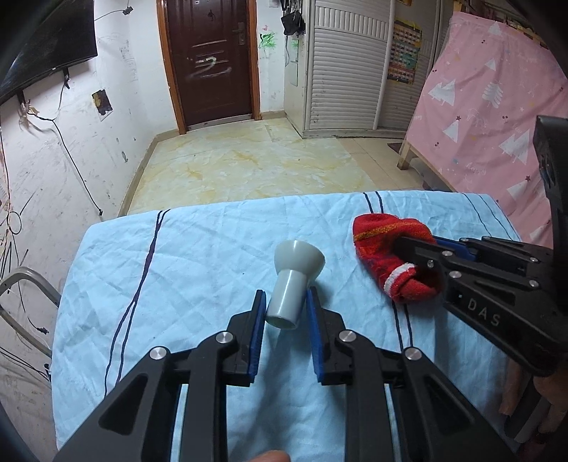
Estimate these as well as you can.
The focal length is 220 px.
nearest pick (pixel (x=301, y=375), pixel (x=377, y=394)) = pixel (x=377, y=394)
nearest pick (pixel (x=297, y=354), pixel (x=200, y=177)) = pixel (x=297, y=354)
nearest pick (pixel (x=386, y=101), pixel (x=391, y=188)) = pixel (x=391, y=188)
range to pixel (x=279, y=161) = 5.1 feet
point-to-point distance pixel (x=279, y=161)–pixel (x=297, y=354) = 5.2 feet
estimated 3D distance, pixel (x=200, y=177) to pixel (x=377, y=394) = 5.4 feet
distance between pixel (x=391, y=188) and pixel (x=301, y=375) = 5.1 feet
